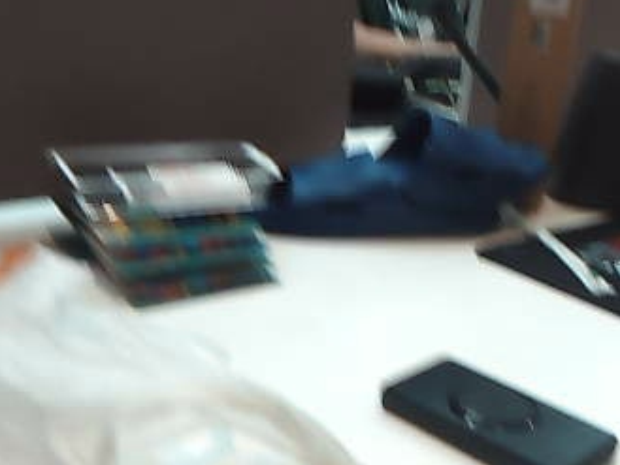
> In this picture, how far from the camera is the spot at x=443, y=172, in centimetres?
Roughly 84.3 cm from the viewpoint.
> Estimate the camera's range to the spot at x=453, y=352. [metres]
Roughly 0.620 m.
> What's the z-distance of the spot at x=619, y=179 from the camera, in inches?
The camera is 38.5 in from the spot at x=619, y=179.
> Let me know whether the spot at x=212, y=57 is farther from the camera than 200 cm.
No
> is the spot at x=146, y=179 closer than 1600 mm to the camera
Yes
